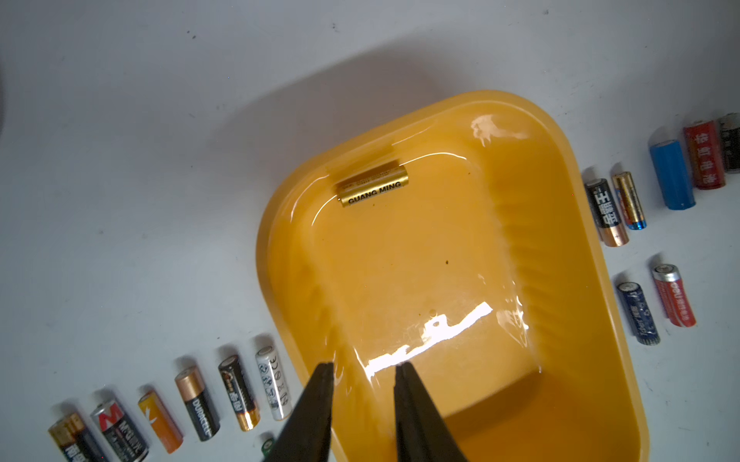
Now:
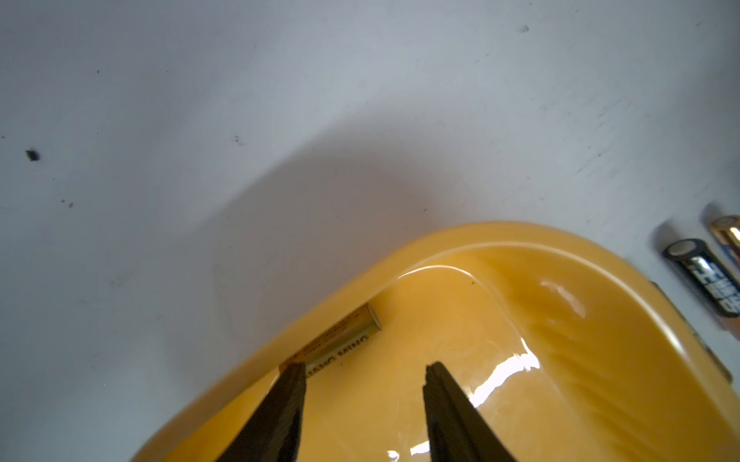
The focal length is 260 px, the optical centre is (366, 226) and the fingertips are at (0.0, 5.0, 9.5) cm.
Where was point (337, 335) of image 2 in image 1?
[381, 177]
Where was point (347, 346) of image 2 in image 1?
[385, 185]
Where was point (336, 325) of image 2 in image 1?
[378, 168]
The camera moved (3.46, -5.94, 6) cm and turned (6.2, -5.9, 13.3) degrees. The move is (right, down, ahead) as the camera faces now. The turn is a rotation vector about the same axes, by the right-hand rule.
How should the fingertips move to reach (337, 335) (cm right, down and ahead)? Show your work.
Match in image 1: (381, 177)
Lens distortion: small, but non-square pixels can throw off triangulation
Depth by eye ≈ 11.2 cm
Right of the camera ≈ -1.3 cm
Down from the camera ≈ 4.4 cm
From the fingertips = (right, down, depth) − fingertips = (-1.3, 4.4, 11.2) − (0.0, 5.0, 9.5) = (-1.3, -0.6, 1.7) cm
Is that point where the fingertips would close? no
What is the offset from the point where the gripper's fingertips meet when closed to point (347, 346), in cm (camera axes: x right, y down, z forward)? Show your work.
Match in image 1: (385, 185)
Lens distortion: small
Without the rotation = (385, 185) rotated by (-6.2, 5.9, -13.3) degrees = (405, 207)
Shift in y = 207 − 346 = -139 px
Pixels from centre = 207 − 226 = -19 px
Depth = (focal length × move down − pixels from centre × move ahead) ÷ shift = (260 × (-5.94) − (-19) × 6) ÷ (-139) = (-1544.4 − (-114)) ÷ (-139) = -1430.4 ÷ (-139) = 10.3 cm
Right of the camera ≈ -0.8 cm
Down from the camera ≈ 4.4 cm
From the fingertips = (right, down, depth) − fingertips = (-0.8, 4.4, 10.3) − (0.0, 5.0, 9.5) = (-0.8, -0.6, 0.8) cm
Is that point where the fingertips would close? maybe
